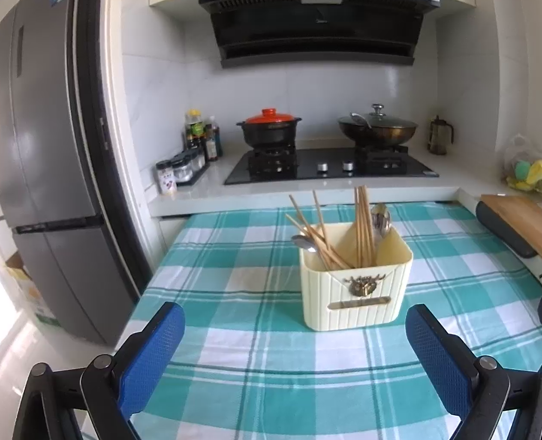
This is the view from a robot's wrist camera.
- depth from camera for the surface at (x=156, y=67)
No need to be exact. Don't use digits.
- Thirty-three inches.
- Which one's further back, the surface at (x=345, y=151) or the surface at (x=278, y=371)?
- The surface at (x=345, y=151).
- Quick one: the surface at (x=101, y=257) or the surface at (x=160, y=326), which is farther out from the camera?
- The surface at (x=101, y=257).
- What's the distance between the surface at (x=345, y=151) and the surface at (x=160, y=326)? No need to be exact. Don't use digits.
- Forty-six inches.
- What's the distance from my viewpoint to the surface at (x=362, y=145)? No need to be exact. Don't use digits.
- Thirty-eight inches.
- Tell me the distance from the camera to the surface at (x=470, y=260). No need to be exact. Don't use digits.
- Nineteen inches.
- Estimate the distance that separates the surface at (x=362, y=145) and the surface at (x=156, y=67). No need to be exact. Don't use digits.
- Thirty-four inches.
